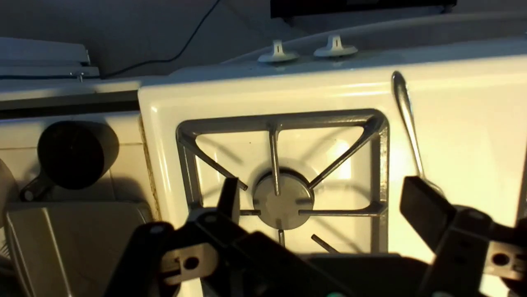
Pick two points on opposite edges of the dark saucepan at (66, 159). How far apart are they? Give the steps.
Actual size ≈ 8.7 cm
Endpoints: (57, 122), (74, 189)
Size in the image = √((74 − 57)² + (189 − 122)²) = 69 px
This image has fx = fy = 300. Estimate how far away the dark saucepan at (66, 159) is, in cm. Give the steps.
Distance = focal length × actual size ÷ size in the image = 300 × 8.7 ÷ 69 = 37.8 cm
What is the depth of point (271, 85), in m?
0.354
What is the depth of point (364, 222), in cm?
40.3
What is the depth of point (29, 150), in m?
0.447
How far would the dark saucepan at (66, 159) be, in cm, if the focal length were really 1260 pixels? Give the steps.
Distance = focal length × actual size ÷ size in the image = 1260 × 8.7 ÷ 69 = 158.9 cm
